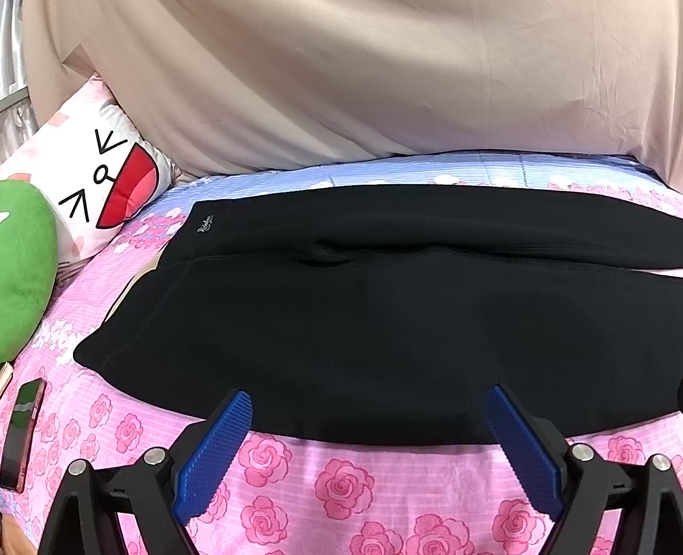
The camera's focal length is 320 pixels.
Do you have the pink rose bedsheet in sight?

Yes

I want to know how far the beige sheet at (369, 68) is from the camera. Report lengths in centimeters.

Approx. 36.6 centimeters

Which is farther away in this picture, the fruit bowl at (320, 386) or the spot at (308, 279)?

I'd need a view that shows the fruit bowl, and this one doesn't.

